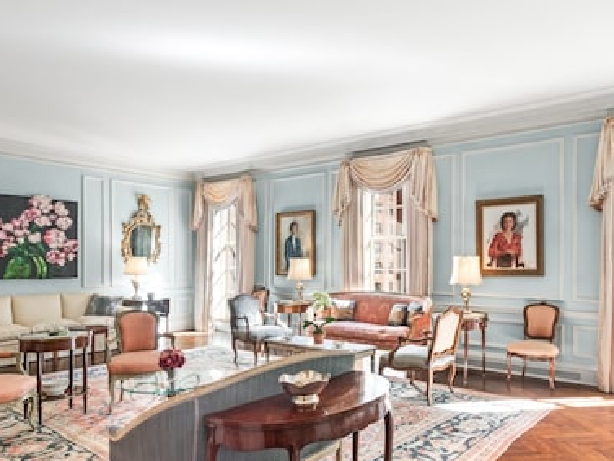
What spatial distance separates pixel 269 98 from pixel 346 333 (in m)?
2.70

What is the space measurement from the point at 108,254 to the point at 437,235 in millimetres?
5090

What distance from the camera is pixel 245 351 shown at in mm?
7003

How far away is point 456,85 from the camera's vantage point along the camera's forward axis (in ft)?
15.3

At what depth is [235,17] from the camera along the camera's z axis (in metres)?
3.54

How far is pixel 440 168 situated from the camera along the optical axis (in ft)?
20.0

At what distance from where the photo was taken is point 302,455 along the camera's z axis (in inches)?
98.7

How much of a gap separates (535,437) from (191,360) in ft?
14.0

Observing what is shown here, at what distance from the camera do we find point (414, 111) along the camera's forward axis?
554 cm

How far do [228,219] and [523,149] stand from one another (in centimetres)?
531

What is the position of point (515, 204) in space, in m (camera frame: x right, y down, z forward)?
(2.31, -0.29, 5.39)

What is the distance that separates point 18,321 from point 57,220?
149cm

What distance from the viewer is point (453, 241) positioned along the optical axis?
233 inches

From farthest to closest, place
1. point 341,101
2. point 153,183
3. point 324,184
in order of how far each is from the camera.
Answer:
1. point 153,183
2. point 324,184
3. point 341,101

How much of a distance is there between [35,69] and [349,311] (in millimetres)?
4080

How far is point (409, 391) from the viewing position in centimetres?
472

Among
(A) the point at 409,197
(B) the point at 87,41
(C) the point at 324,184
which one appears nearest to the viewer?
(B) the point at 87,41

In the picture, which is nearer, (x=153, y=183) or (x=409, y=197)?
(x=409, y=197)

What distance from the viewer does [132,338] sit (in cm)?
483

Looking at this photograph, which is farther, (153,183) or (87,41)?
(153,183)

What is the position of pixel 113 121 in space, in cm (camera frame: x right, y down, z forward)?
(-219, -124, 624)

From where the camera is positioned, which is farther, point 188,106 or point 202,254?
point 202,254

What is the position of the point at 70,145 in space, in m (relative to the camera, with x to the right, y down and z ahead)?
(-3.17, -1.13, 7.46)
